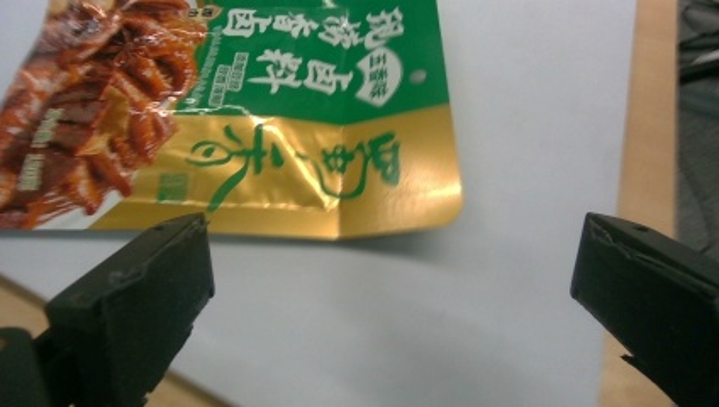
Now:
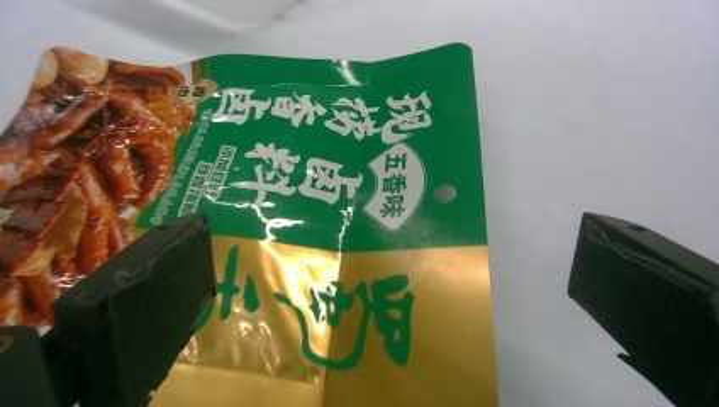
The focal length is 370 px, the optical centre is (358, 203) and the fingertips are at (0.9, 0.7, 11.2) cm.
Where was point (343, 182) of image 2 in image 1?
[338, 78]
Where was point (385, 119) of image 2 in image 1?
[366, 31]
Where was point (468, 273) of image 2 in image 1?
[437, 125]
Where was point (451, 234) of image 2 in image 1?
[423, 102]
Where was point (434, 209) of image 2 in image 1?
[410, 88]
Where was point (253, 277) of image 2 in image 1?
[276, 143]
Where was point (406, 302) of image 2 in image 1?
[394, 149]
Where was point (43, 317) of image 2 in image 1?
[109, 184]
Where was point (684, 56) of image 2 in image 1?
out of view
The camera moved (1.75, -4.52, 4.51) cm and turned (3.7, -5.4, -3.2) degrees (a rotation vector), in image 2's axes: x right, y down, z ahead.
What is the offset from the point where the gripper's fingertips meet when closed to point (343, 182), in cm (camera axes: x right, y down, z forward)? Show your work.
Match in image 1: (338, 78)
Lens distortion: small
With the camera's turn undone = (338, 78) rotated by (-3.7, 5.4, 3.2) degrees = (379, 104)
Disparity in y = 104 - 182 = -78 px
Pixels from centre = 104 - 203 = -99 px
Depth = (focal length * move down - pixels from centre * move ahead) / disparity = (370 * (-4.52) - (-99) * 4.51) / (-78) = (-1672.4 - (-446.49)) / (-78) = -1225.91 / (-78) = 15.7 cm
Right of the camera = (x - centre x) * depth / focal length = (343 - 358) * 15.7 / 370 = -0.6 cm
Down from the camera = (y - centre y) * depth / focal length = (182 - 203) * 15.7 / 370 = -0.9 cm
Offset = (right, down, depth) - fingertips = (-0.6, -0.9, 15.7) - (0.9, 0.7, 11.2) = (-1.5, -1.6, 4.5) cm
Is that point where the fingertips would close? no
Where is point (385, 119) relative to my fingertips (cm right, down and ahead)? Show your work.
Match in image 1: (366, 31)
Lens distortion: small
With the camera's turn undone = (366, 31) rotated by (-3.7, 5.4, 3.2) degrees = (409, 60)
Disparity in y = 60 - 119 = -59 px
Pixels from centre = 60 - 203 = -143 px
Depth = (focal length * move down - pixels from centre * move ahead) / disparity = (370 * (-4.52) - (-143) * 4.51) / (-59) = (-1672.4 - (-644.93)) / (-59) = -1027.47 / (-59) = 17.4 cm
Right of the camera = (x - centre x) * depth / focal length = (385 - 358) * 17.4 / 370 = 1.3 cm
Down from the camera = (y - centre y) * depth / focal length = (119 - 203) * 17.4 / 370 = -4.0 cm
Offset = (right, down, depth) - fingertips = (1.3, -4.0, 17.4) - (0.9, 0.7, 11.2) = (0.4, -4.7, 6.2) cm
Is that point where the fingertips would close? no
